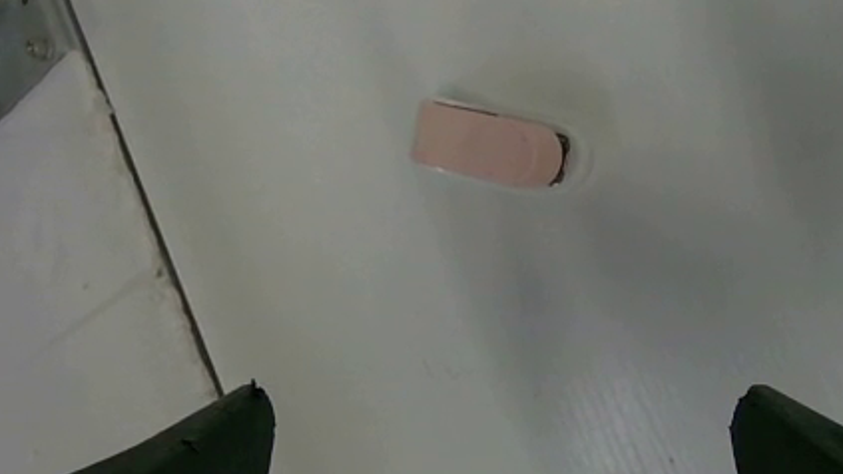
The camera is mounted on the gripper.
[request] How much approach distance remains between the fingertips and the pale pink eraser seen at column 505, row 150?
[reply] The approach depth from the fingertips to the pale pink eraser seen at column 505, row 150 is about 127 mm.
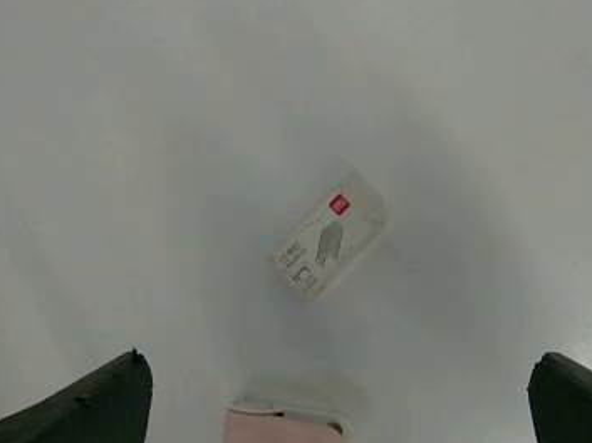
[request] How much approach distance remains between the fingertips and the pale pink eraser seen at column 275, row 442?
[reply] The approach depth from the fingertips to the pale pink eraser seen at column 275, row 442 is about 61 mm.
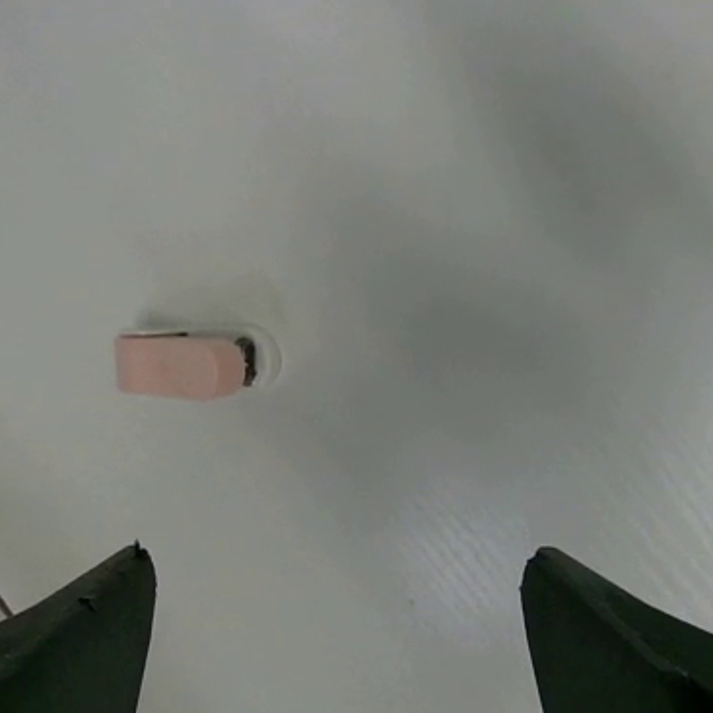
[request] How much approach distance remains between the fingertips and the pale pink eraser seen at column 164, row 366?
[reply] The approach depth from the fingertips to the pale pink eraser seen at column 164, row 366 is about 134 mm.
